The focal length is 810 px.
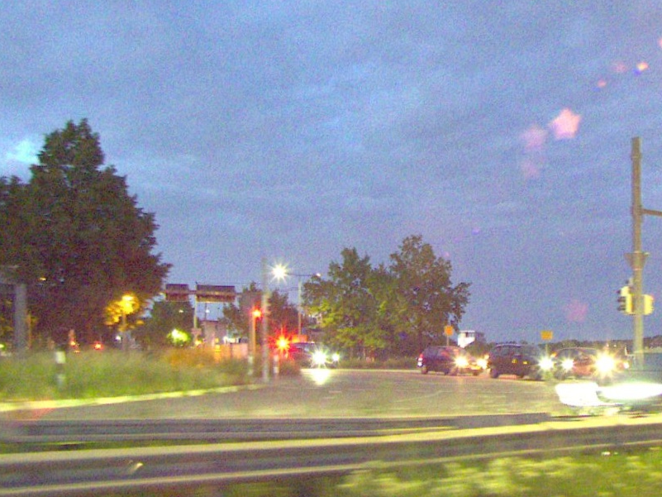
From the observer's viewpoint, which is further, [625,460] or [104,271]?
[104,271]

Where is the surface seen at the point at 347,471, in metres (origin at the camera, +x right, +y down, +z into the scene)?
(0.14, 1.77, 6.57)

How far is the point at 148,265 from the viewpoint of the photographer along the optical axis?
45.1 metres

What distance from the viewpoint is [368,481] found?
251 inches

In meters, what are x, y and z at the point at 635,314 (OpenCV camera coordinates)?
(10.02, 2.08, 26.36)

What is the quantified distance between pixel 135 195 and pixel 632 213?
26.7 metres

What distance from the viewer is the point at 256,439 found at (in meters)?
6.36

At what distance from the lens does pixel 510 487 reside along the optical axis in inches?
263

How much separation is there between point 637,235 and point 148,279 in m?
26.7

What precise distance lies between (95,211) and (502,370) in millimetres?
23007

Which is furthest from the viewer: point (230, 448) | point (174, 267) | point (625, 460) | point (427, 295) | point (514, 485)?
point (427, 295)

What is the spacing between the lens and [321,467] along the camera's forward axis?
21.2 feet

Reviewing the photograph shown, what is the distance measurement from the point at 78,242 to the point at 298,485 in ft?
125

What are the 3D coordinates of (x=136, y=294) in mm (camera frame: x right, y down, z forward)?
(-9895, 2331, 41999)

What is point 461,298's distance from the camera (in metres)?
72.1

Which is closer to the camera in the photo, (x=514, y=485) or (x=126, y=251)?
(x=514, y=485)

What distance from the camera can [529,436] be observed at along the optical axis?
7.66m

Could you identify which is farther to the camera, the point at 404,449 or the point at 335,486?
the point at 335,486

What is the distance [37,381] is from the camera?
18.4 meters

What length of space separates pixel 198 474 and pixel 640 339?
23.1 metres

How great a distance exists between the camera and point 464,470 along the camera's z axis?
704 centimetres

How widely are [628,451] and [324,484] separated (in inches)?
146

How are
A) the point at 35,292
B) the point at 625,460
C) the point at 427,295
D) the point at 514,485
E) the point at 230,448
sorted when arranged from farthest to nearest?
the point at 427,295 → the point at 35,292 → the point at 625,460 → the point at 514,485 → the point at 230,448
